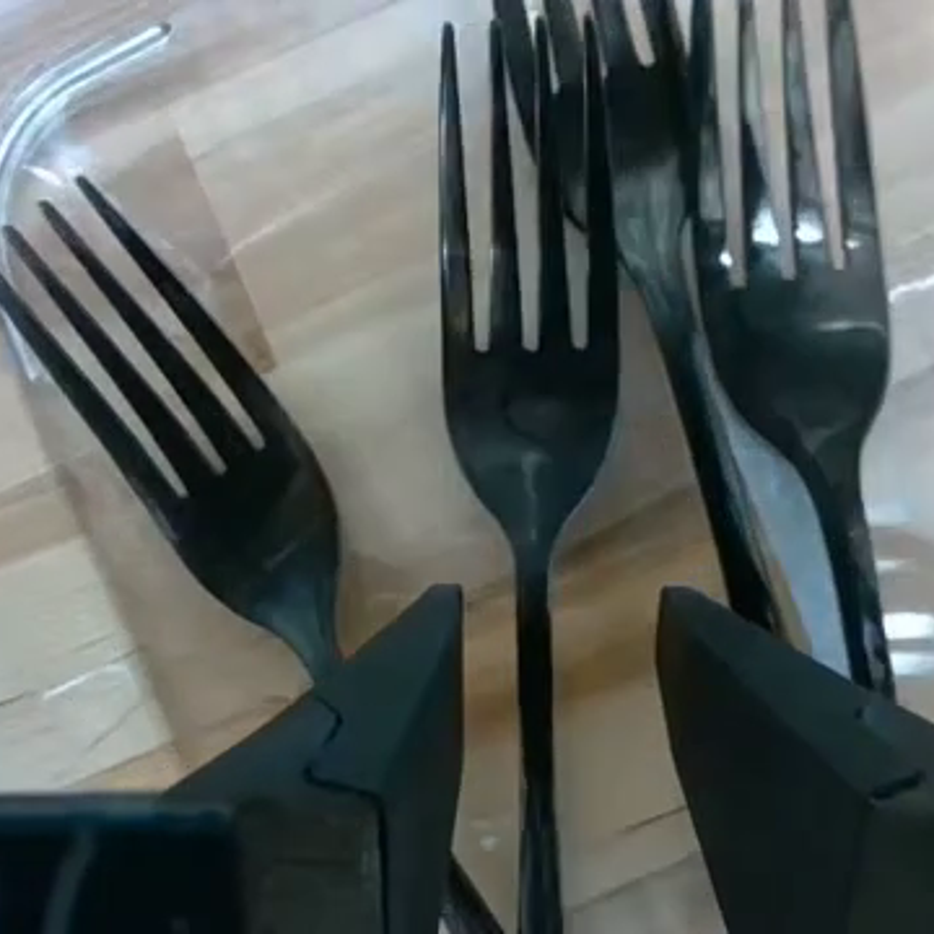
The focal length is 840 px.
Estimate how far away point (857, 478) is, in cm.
11.5
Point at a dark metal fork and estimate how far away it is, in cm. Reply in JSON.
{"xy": [795, 325], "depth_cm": 11.3}
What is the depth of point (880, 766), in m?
0.06
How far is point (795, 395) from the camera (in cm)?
11.3
